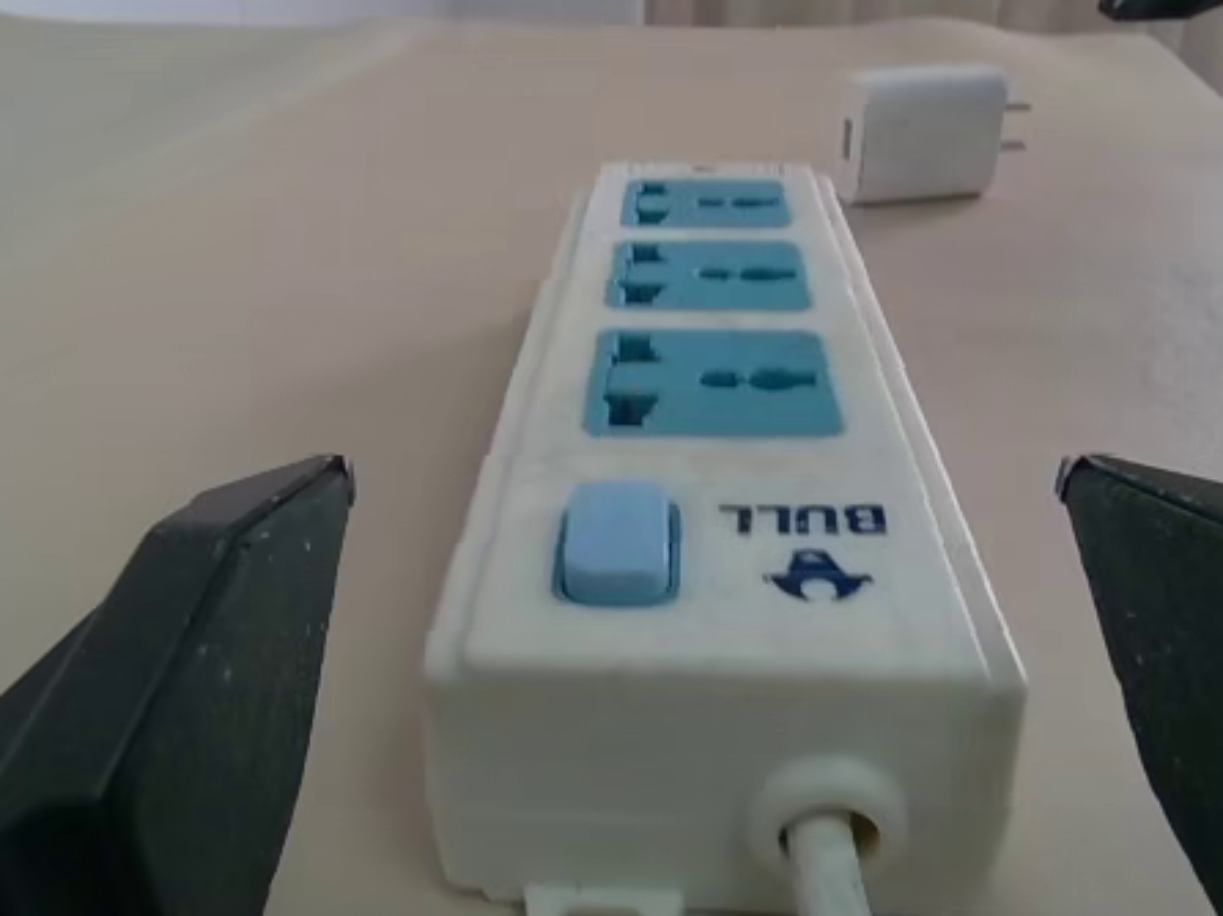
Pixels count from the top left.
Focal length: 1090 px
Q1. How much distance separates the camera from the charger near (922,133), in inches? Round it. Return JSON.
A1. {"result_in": 12}

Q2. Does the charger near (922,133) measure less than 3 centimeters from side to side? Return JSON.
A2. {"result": false}

